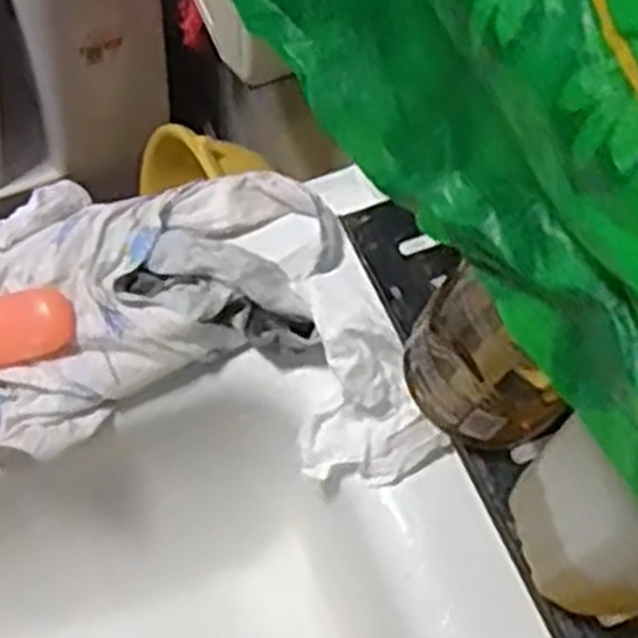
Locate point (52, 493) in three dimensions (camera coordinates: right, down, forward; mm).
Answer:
(-165, 108, 604)

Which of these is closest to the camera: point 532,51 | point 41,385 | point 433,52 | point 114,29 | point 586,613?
point 532,51

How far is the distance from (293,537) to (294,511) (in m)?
0.018

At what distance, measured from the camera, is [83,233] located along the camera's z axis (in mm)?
590

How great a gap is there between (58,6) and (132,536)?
20.47 inches

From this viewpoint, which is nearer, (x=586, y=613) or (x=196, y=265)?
(x=586, y=613)

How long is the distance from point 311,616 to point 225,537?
0.076m

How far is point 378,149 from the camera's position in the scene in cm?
24.3

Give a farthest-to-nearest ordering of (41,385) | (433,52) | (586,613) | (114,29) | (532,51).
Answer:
1. (114,29)
2. (41,385)
3. (586,613)
4. (433,52)
5. (532,51)

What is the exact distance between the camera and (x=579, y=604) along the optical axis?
0.405 meters

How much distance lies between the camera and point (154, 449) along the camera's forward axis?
617 mm

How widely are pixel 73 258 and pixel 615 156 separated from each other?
46.4cm

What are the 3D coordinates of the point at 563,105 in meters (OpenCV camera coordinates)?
(0.040, -0.036, 0.168)

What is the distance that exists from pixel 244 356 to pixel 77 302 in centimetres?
10.7

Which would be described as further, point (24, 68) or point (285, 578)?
point (24, 68)

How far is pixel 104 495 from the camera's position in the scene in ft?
2.030

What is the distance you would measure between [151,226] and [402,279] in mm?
192

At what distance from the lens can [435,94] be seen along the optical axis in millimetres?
226

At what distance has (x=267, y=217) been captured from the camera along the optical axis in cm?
64.3

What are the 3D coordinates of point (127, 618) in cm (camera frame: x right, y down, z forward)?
(-12.4, 19.3, 64.4)

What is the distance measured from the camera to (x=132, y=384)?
583 millimetres

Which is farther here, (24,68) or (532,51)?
(24,68)

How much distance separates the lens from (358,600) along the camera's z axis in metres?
0.658
